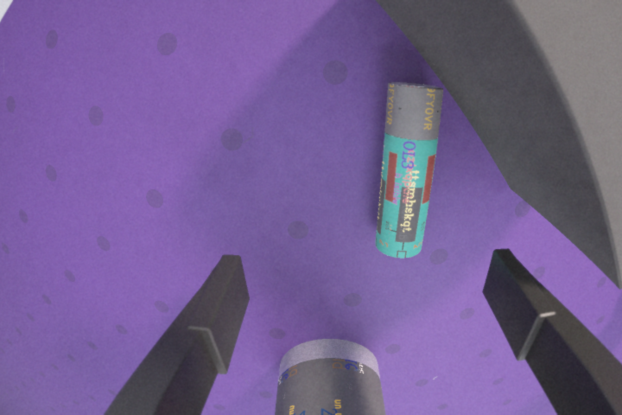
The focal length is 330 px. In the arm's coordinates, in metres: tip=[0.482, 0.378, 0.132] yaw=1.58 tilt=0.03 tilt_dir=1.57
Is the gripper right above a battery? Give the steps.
Battery: at (407, 167)
Where the gripper would land: (358, 219)
Error right in the picture ≈ 0.016 m
Error up in the picture ≈ 0.032 m
Picture right, in the arm's axes = (cos(yaw), sin(yaw)) = (cos(1.58), sin(1.58)) = (-0.009, 1.000)
Picture up, in the arm's axes = (-sin(yaw), cos(yaw)) = (-1.000, -0.009)
Move = error right × picture right + error up × picture up = 0.016 × (-0.009, 1.000) + 0.032 × (-1.000, -0.009) = (-0.032, 0.016) m
Target = tip + move = (0.482, 0.378) + (-0.032, 0.016) = (0.450, 0.394) m
Distance to move = √((-0.032)² + 0.016²) = 0.036 m
Lined up (within 0.02 m)? 0.036 ≥ 0.02, so no
